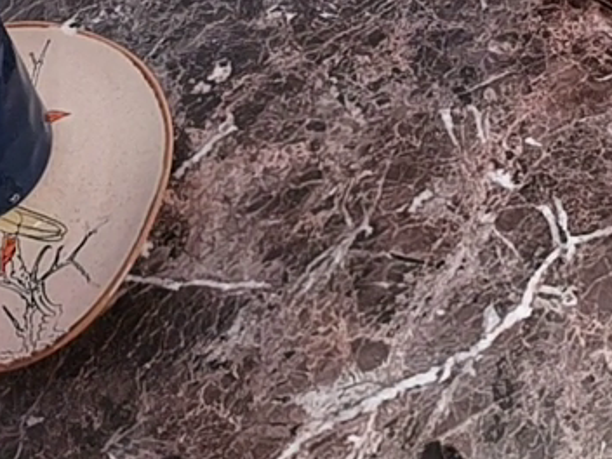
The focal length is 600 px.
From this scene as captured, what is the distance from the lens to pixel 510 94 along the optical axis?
12.53 inches

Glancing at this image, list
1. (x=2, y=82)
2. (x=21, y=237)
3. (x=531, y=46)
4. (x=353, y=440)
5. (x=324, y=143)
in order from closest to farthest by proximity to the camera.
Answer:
(x=2, y=82)
(x=353, y=440)
(x=21, y=237)
(x=324, y=143)
(x=531, y=46)

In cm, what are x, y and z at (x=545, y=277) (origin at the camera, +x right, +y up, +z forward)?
(11.7, -2.5, 27.8)

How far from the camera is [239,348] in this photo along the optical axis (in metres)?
0.266

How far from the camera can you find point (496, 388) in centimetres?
25.7

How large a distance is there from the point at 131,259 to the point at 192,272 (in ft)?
0.117

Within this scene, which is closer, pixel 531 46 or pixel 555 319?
pixel 555 319

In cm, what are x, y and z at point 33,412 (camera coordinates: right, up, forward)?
(-12.5, -8.8, 25.1)

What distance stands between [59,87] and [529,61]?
0.272 meters

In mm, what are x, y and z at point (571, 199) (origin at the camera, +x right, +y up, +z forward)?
(139, 14, 293)

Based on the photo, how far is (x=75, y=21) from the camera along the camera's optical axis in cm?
34.0

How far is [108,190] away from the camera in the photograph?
282 mm

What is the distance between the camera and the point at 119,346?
265 millimetres

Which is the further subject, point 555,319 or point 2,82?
point 555,319

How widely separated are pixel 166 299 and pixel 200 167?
71 millimetres

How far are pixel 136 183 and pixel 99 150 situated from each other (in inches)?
1.32

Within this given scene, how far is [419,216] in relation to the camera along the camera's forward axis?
0.290 meters

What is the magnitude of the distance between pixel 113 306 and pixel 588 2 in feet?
1.133

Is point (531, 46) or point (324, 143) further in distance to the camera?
point (531, 46)

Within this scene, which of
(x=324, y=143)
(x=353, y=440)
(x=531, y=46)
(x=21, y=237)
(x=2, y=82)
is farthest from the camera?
(x=531, y=46)

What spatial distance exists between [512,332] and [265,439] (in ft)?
0.400

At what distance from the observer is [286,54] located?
328 mm

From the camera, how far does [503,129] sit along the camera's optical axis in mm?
310
